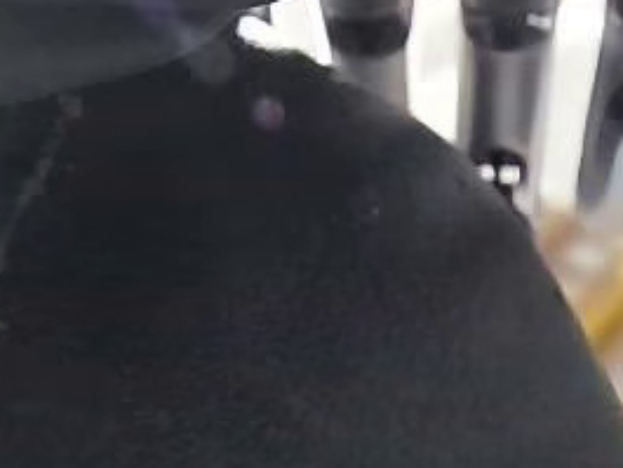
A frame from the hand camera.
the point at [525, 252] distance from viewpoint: 9 centimeters
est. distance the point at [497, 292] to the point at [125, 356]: 4 centimeters
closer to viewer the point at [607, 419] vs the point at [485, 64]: the point at [607, 419]
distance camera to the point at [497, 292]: 8 centimeters
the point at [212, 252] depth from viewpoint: 8 centimeters
